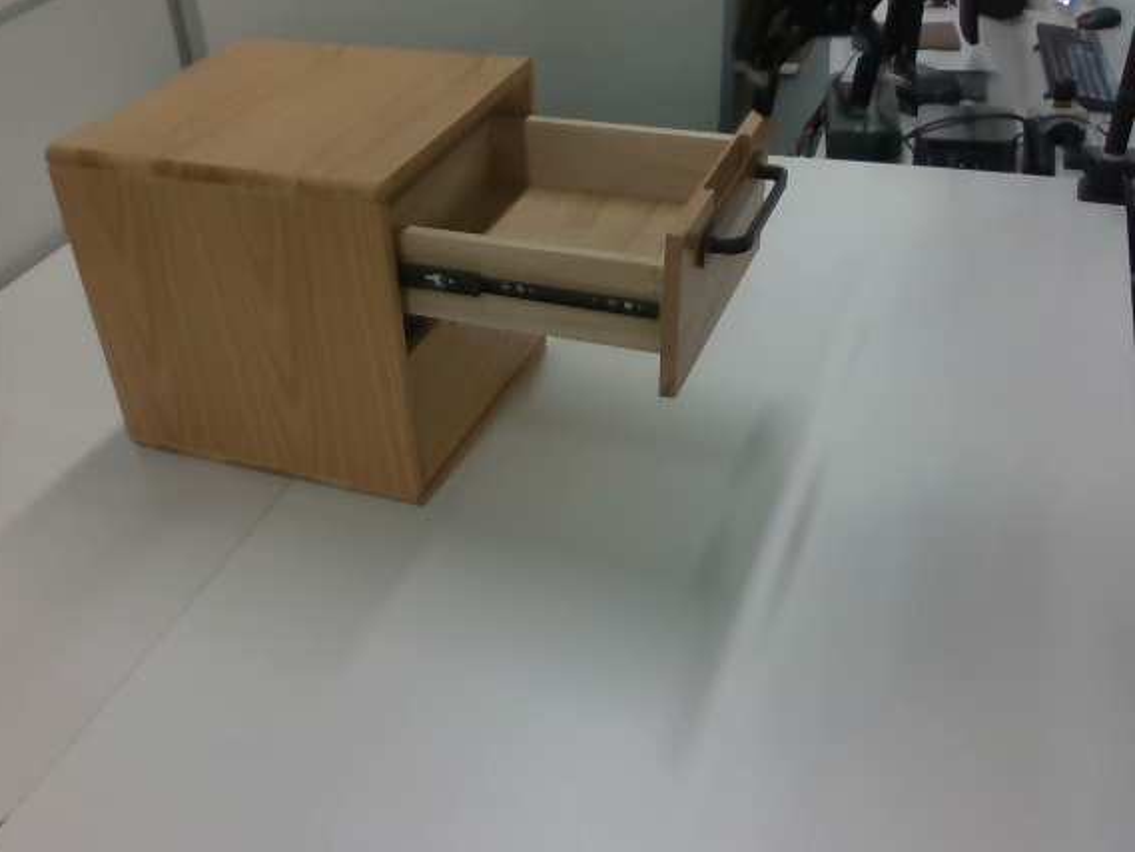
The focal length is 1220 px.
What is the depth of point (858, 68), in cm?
100.0
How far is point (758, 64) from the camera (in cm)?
94.7
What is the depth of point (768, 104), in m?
0.973
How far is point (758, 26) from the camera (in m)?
0.926
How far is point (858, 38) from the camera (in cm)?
97.7
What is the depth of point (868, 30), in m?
0.955
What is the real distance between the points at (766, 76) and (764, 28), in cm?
4.3
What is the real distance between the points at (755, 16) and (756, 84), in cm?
5.7
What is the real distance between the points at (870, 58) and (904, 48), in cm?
2.7
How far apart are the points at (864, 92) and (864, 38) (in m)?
0.048
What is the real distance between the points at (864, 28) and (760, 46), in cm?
8.8
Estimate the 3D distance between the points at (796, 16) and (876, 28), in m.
0.069
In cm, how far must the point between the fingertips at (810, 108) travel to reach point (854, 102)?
4.2
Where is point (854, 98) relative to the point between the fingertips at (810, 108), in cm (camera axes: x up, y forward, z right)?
1.1, 1.0, 3.9
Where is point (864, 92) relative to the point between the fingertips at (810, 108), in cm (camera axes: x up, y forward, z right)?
1.2, -0.4, 4.3
